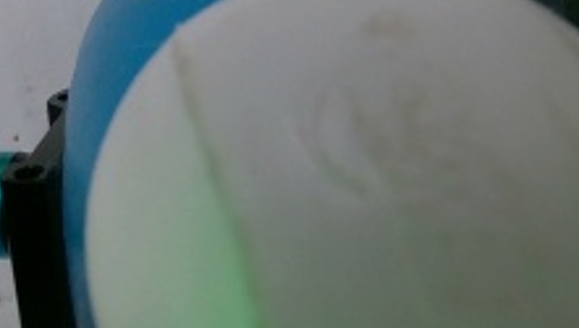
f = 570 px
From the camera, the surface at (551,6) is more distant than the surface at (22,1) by 12 cm.
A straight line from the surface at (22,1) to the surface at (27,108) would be 5 cm long.
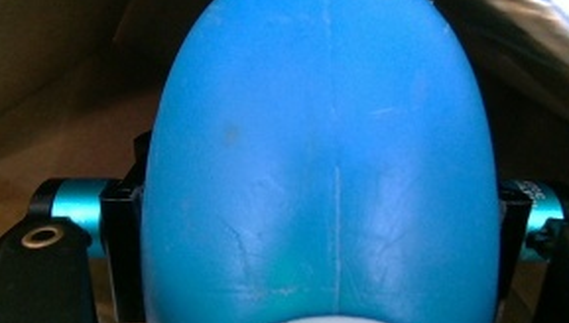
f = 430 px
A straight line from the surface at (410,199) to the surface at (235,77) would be 3 cm long.
